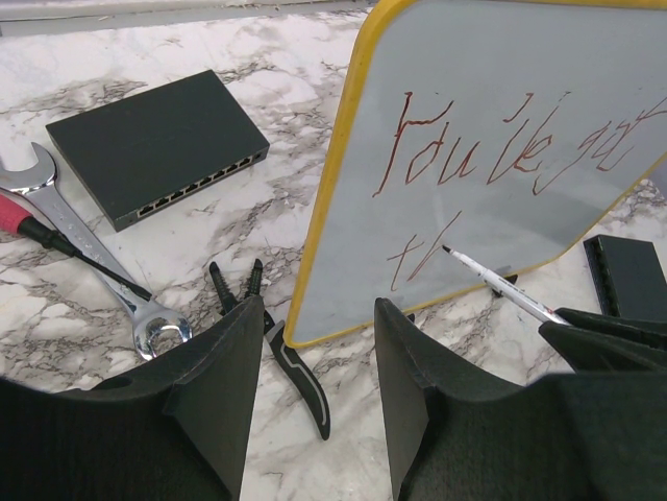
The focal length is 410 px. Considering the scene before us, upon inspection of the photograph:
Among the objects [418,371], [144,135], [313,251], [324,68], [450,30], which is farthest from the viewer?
[324,68]

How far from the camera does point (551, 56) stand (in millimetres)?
189

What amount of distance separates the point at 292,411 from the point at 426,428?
0.979 feet

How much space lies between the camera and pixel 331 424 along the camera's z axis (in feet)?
1.14

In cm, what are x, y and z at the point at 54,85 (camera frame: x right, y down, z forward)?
(-25.9, -15.6, 37.0)

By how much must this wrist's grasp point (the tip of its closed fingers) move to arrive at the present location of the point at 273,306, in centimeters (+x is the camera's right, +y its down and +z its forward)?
(-5.0, 2.6, 21.7)

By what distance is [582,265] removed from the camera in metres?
0.52

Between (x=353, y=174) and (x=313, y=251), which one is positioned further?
(x=313, y=251)

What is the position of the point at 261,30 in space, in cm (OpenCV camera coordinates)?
(-9.0, -26.5, 47.8)

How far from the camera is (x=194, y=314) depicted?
340mm

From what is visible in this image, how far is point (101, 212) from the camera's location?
1.128 feet

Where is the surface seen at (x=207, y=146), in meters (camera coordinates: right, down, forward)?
(-0.119, -0.100, 0.374)

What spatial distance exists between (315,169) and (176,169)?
0.464 feet

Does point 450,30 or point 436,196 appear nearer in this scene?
point 450,30

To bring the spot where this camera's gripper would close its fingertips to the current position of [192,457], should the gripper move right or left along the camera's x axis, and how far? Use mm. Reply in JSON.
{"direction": "left", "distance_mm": 21}

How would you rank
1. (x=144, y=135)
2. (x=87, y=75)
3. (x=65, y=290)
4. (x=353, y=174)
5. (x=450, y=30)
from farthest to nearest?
(x=87, y=75) → (x=144, y=135) → (x=65, y=290) → (x=353, y=174) → (x=450, y=30)

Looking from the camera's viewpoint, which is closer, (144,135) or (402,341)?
(402,341)

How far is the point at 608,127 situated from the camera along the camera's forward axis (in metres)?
0.27

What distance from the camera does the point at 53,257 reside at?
32.0cm

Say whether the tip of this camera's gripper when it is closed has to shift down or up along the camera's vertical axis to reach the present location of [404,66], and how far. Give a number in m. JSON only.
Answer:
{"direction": "up", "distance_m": 0.091}

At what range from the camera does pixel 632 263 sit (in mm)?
518

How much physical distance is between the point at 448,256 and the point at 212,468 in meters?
0.27

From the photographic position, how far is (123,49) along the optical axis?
40.7 centimetres

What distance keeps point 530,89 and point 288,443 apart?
0.30 meters

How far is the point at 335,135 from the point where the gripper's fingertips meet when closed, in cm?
7.3

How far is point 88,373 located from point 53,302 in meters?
0.06

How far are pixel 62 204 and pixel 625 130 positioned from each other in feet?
1.42
